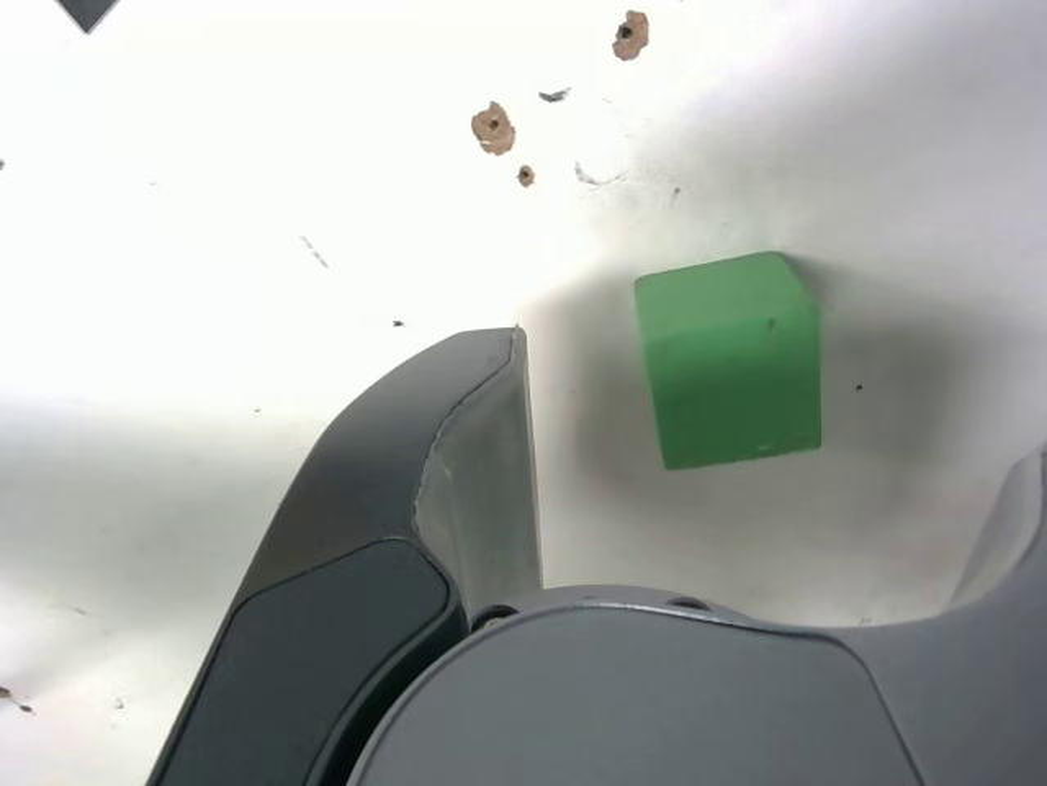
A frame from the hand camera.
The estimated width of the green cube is 0.040 meters.
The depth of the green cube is 0.151 meters.
